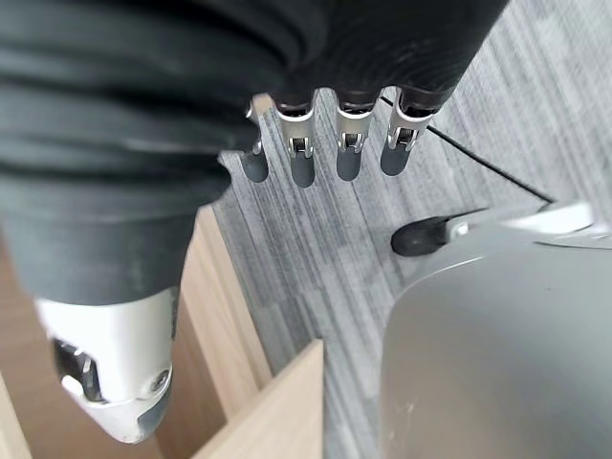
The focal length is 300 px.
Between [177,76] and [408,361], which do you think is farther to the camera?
[408,361]

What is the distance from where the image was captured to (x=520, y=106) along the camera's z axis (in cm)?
50.6

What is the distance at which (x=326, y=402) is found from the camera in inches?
25.65

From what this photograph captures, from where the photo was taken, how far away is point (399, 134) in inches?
5.97

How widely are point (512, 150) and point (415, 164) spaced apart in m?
0.154

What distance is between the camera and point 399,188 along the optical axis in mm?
578

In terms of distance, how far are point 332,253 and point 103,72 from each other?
60.0 centimetres

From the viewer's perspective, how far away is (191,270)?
65.9 centimetres

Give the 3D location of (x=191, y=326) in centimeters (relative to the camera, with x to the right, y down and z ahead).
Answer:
(-21.8, 18.0, 66.5)

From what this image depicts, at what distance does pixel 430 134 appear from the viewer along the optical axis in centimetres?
55.4

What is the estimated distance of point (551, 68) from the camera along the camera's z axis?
48.8 cm

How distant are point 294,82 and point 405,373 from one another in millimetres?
180

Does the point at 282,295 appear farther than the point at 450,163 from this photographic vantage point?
Yes

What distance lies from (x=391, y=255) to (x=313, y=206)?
0.188 metres

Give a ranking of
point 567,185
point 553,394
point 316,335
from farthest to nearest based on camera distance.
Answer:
point 316,335 → point 567,185 → point 553,394

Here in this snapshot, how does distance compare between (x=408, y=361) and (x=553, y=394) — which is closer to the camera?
(x=553, y=394)

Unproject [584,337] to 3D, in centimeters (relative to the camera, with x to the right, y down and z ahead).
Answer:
(12.7, 4.0, 12.8)

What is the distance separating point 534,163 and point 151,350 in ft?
2.105

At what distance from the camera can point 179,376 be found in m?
0.678

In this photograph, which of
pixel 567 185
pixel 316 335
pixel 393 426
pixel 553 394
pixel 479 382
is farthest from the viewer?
pixel 316 335

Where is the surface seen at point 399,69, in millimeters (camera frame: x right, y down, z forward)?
(26, -42, 71)

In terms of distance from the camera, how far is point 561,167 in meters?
0.493

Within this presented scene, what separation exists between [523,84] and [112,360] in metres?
0.682
